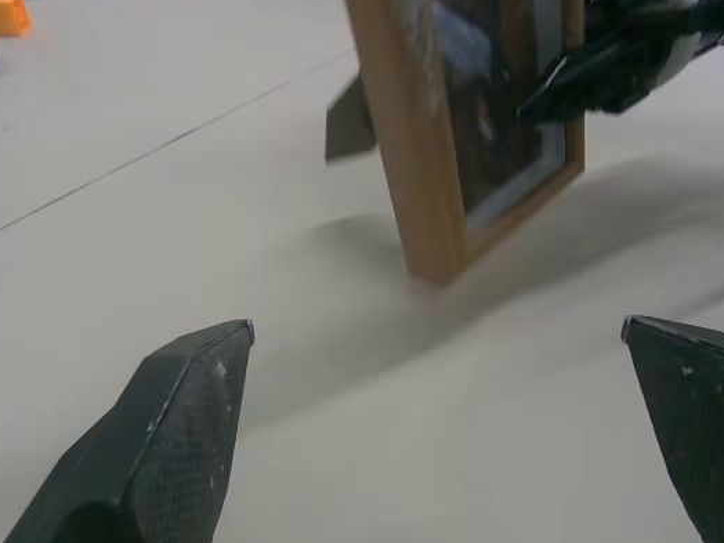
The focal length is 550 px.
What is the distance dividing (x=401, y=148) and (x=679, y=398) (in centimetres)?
16.1

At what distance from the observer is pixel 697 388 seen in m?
0.077

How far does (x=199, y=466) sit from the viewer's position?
0.073 metres

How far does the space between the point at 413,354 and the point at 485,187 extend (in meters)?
0.085

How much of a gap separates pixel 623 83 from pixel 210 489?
263mm

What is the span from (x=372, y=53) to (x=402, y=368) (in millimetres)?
129

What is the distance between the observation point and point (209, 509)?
7.6cm

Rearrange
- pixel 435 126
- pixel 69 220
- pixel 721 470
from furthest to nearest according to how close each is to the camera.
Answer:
pixel 69 220, pixel 435 126, pixel 721 470

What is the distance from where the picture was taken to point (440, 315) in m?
0.266

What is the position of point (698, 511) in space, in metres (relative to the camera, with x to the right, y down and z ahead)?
(0.049, 0.035, 0.075)

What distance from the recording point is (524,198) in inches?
10.99

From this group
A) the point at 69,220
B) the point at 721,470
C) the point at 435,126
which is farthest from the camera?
the point at 69,220

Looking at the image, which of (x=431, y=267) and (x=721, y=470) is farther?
(x=431, y=267)

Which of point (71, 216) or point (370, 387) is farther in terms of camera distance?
point (71, 216)

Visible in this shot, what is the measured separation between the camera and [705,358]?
0.076 meters

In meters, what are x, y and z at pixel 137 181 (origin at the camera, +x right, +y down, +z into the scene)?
(-0.144, -0.058, 0.357)

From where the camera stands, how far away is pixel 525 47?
25.0 cm

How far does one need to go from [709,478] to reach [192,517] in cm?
7.1

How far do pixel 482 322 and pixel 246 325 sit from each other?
0.185 m

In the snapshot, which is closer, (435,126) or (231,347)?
(231,347)

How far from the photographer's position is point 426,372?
0.238 metres

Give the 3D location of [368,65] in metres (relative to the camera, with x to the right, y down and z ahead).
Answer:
(0.003, -0.079, 0.212)

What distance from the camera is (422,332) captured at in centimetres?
25.7
